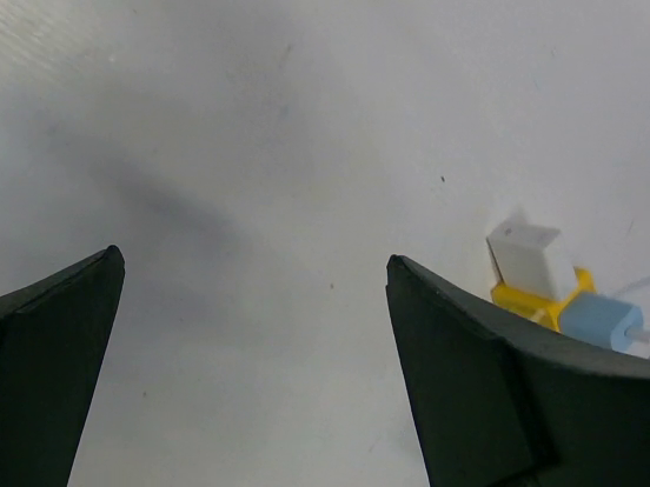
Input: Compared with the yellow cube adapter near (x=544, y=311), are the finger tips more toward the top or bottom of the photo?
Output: top
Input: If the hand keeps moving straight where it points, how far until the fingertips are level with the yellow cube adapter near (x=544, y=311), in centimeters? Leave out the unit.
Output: 9.8
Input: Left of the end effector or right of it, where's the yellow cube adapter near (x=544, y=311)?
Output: right
